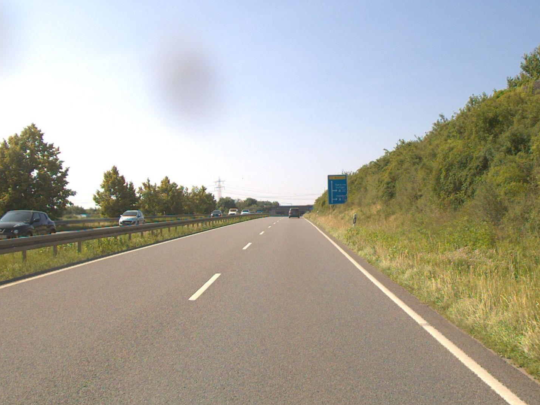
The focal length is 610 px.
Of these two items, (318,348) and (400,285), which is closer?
(318,348)

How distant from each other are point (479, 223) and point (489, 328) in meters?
12.1

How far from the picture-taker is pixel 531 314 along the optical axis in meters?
7.11

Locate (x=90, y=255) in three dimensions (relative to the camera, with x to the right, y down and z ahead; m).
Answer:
(-5.43, 1.52, 18.76)

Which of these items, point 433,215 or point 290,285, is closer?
point 290,285

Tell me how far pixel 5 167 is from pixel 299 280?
135 ft

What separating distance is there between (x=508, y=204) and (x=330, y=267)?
6191mm

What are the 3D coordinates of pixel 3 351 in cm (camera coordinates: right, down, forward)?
(-277, 148, 649)

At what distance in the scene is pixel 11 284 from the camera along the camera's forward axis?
12.2 metres

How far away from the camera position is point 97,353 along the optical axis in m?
6.35

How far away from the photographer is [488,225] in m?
18.9

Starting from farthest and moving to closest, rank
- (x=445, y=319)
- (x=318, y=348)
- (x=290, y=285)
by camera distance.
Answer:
(x=290, y=285)
(x=445, y=319)
(x=318, y=348)

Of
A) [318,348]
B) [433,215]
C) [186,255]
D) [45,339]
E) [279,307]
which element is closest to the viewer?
[318,348]

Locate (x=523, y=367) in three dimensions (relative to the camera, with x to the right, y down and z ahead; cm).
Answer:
(252, 156, 593)

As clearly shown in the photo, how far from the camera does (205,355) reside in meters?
6.40

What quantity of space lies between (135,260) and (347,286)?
7.54m

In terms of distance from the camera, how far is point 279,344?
683 centimetres

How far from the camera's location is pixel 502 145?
843 inches

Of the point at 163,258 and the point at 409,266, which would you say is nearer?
the point at 409,266

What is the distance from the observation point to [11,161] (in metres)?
47.6

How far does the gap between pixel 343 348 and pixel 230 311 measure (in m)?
2.62

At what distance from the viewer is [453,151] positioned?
23.4 m

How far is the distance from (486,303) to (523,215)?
10359 mm
